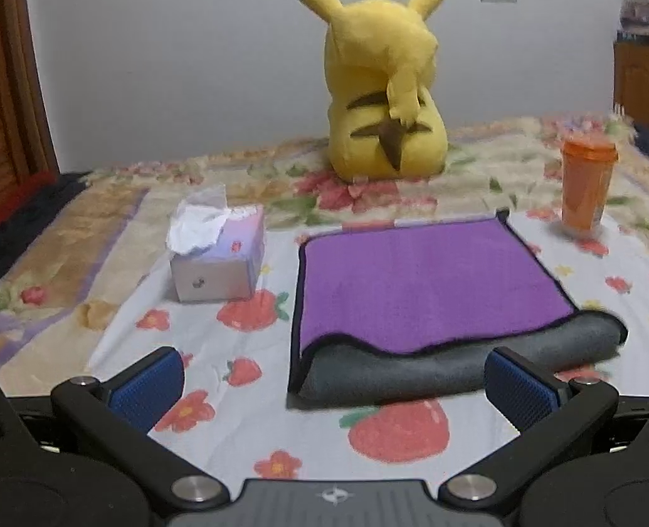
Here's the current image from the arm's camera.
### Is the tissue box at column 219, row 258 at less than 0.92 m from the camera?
yes

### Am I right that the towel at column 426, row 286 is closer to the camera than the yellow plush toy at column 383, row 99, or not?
yes

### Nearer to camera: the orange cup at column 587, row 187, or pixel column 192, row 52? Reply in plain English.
Of the orange cup at column 587, row 187 and pixel column 192, row 52, the one in front from the camera's view is the orange cup at column 587, row 187.

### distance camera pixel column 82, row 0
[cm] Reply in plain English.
In this image, the depth of pixel column 82, row 0 is roughly 150.0 cm.

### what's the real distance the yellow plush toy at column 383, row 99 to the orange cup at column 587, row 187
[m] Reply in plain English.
From the yellow plush toy at column 383, row 99 to the orange cup at column 587, row 187 it is 0.419 m.

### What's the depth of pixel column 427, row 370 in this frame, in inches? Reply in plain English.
The depth of pixel column 427, row 370 is 14.6 in.

